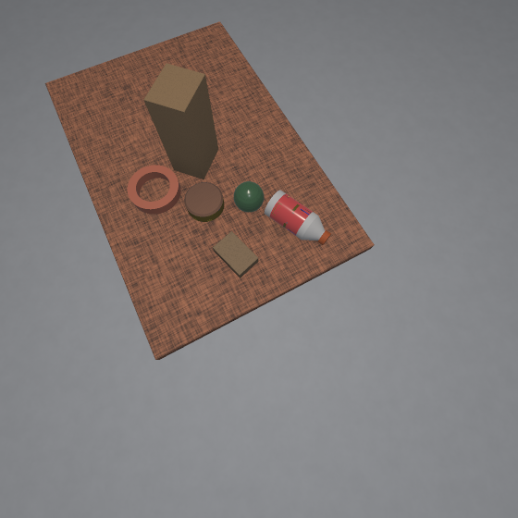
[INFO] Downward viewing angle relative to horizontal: 71°
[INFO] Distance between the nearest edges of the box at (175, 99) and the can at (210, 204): 26 mm
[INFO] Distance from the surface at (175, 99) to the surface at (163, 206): 224 mm
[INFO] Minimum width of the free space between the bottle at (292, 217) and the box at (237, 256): 79 mm
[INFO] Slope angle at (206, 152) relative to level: 90°
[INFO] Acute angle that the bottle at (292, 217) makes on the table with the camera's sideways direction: 38°
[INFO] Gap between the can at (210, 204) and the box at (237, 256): 54 mm
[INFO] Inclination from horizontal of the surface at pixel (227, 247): 0°
